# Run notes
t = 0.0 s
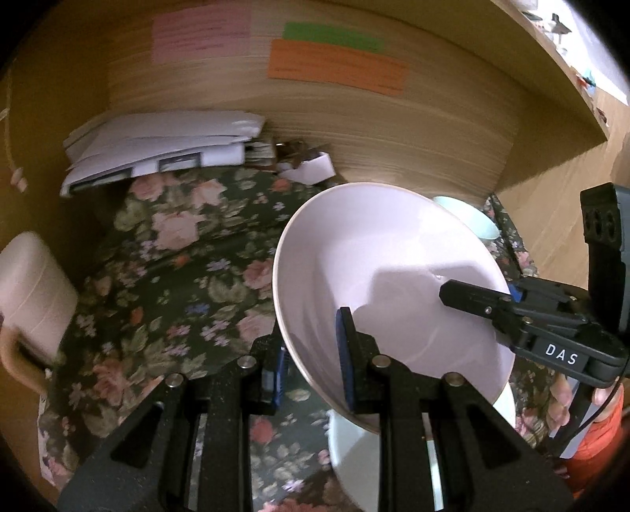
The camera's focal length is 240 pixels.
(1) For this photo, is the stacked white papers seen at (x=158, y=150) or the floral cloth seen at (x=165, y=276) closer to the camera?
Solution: the stacked white papers
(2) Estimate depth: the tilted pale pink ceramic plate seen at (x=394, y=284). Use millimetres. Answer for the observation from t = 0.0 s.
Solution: 167 mm
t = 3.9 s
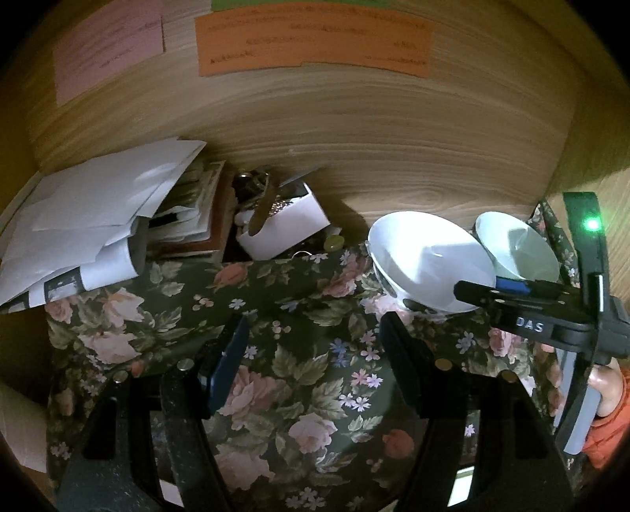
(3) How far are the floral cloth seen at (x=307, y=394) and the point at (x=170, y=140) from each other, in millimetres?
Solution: 255 mm
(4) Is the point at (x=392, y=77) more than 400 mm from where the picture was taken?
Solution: no
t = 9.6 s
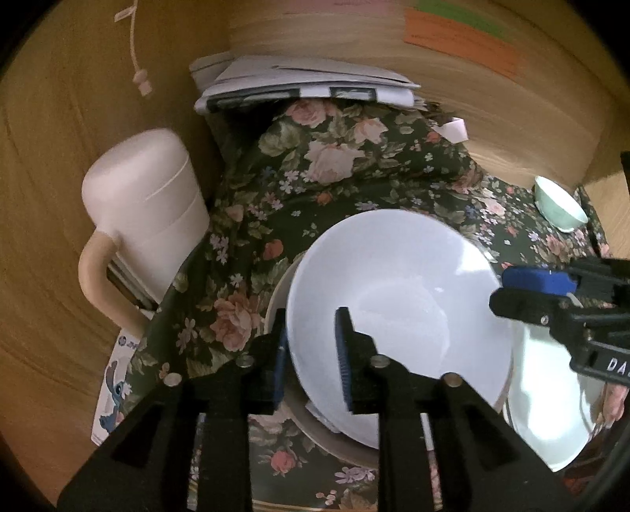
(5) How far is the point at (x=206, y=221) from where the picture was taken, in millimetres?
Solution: 167 mm
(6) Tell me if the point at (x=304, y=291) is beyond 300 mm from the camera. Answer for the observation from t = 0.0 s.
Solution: no
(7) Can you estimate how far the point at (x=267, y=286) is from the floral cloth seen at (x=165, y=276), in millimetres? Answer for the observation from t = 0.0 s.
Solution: 125 mm
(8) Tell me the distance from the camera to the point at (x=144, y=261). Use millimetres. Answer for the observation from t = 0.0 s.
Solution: 239 mm
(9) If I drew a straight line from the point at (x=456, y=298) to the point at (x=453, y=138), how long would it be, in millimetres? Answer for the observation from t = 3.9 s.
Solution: 178 mm
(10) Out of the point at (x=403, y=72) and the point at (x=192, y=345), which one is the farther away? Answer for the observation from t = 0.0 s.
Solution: the point at (x=403, y=72)
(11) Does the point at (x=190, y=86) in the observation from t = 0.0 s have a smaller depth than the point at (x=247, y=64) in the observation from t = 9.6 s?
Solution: no
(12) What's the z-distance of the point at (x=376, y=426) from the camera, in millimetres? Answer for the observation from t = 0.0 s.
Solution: 73 mm
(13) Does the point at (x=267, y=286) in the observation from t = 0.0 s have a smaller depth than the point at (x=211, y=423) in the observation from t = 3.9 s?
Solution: no
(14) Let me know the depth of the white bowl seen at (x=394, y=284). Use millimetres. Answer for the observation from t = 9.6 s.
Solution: 158 mm
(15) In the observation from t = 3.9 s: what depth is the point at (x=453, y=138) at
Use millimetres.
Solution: 221 mm
